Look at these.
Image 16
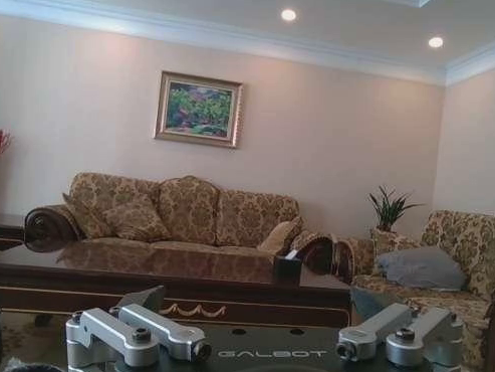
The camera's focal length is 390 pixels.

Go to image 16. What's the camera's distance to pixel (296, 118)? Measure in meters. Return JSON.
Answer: {"value_m": 3.98}
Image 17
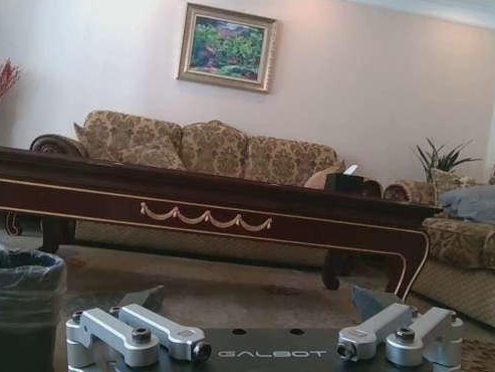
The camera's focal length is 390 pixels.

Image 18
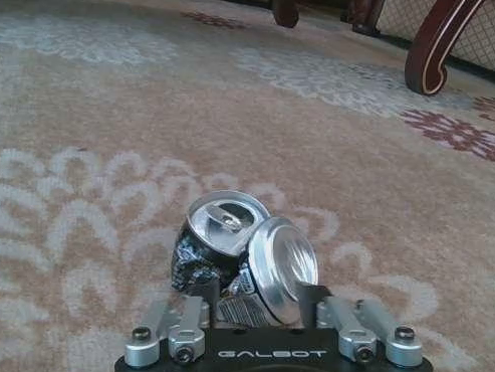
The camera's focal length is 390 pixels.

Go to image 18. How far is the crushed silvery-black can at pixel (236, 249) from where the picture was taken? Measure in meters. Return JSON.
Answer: {"value_m": 0.21}
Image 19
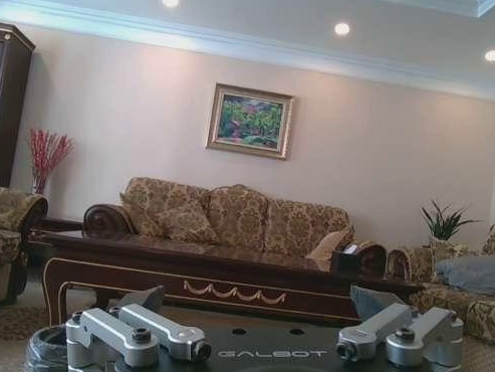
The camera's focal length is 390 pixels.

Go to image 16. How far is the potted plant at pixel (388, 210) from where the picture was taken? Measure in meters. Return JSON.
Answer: {"value_m": 3.82}
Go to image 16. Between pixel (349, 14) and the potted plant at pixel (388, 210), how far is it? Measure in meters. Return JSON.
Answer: {"value_m": 1.81}
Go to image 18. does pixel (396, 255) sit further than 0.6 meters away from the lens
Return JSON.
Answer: {"value": false}
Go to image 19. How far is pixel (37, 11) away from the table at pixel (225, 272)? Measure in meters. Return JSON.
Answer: {"value_m": 3.51}
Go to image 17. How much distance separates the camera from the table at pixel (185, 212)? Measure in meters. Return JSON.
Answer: {"value_m": 1.34}
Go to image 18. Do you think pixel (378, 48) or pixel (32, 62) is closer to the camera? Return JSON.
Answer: {"value": "pixel (32, 62)"}
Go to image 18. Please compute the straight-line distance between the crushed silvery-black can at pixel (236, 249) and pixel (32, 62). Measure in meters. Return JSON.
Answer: {"value_m": 0.47}
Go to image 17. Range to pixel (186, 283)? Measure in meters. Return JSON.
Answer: {"value_m": 1.85}
